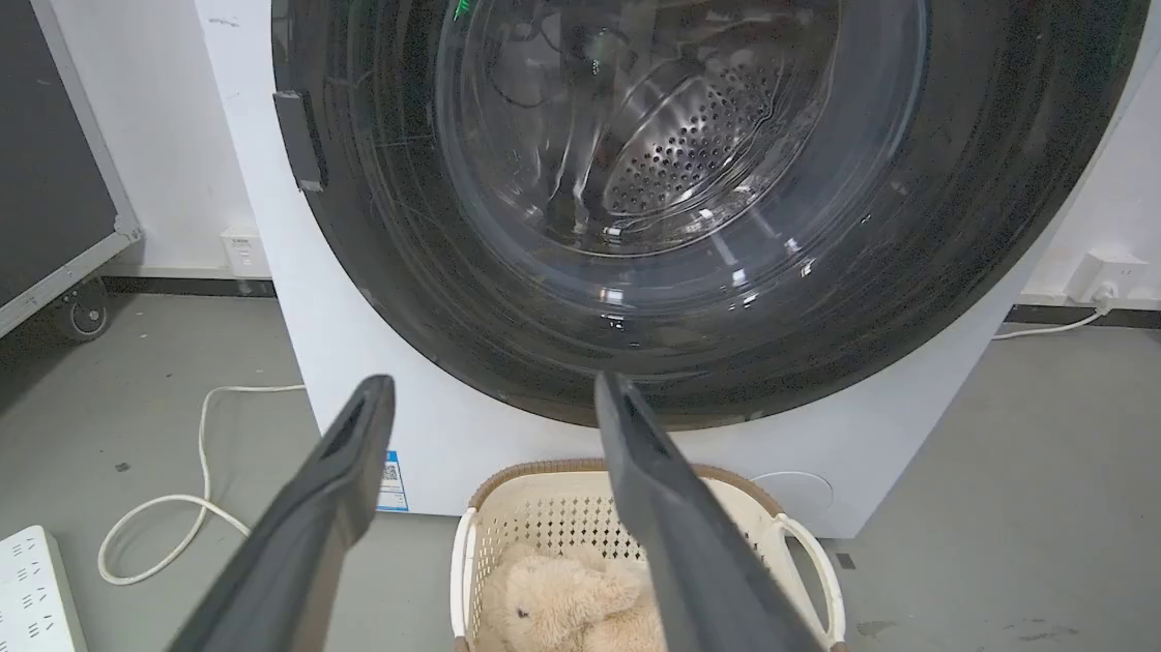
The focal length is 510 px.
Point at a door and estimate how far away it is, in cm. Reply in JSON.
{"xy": [430, 312], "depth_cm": 38.8}
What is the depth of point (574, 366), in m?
0.411
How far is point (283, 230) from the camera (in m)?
0.393
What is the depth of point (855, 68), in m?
0.328
